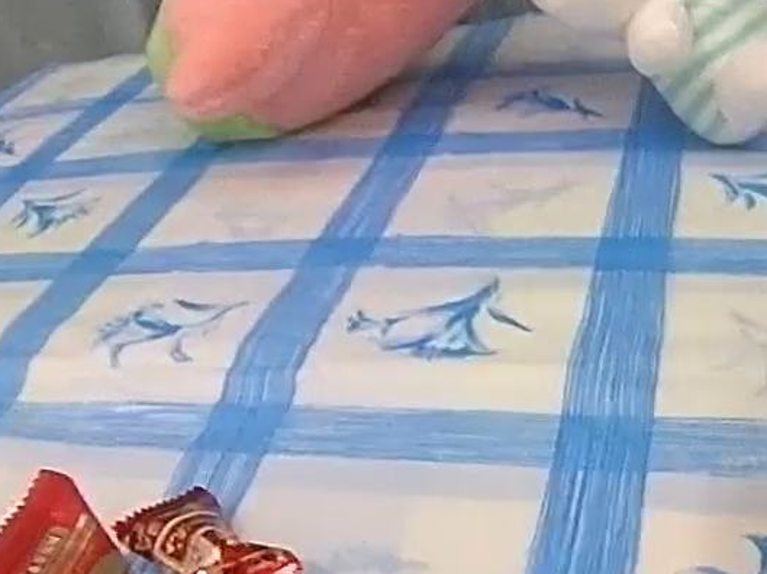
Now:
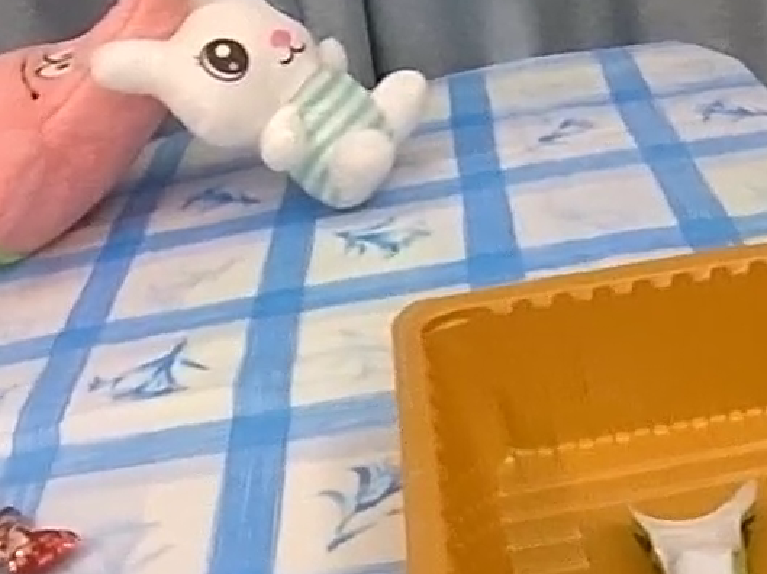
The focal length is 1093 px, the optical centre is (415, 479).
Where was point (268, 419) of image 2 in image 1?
[618, 429]
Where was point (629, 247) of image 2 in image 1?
out of view
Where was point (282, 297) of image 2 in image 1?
[638, 247]
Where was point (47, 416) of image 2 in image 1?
[280, 355]
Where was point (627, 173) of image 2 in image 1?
out of view
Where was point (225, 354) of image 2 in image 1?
[556, 313]
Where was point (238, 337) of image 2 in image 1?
[576, 291]
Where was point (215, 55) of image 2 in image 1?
out of view
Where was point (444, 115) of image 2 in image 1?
out of view
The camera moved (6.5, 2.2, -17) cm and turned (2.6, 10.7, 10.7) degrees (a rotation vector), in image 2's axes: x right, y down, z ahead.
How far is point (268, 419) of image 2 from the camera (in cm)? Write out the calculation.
In image 1: (618, 429)
Lens distortion: small
Corrected for the turn = (618, 429) rotated by (-2.6, -10.7, -10.7) degrees = (405, 462)
Shift in x = 405 - 268 = 137 px
Pixels from centre = 405 - 415 = -10 px
Depth = (focal length * move right - pixels from centre * move ahead) / shift = (1093 * 6.5 - (-10) * (-17)) / 137 = (7104.5 - 170) / 137 = 6934.5 / 137 = 50.6 cm
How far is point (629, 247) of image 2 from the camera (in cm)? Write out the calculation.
In image 1: out of view, so can't triangulate
Estimated depth ~ 56.2 cm
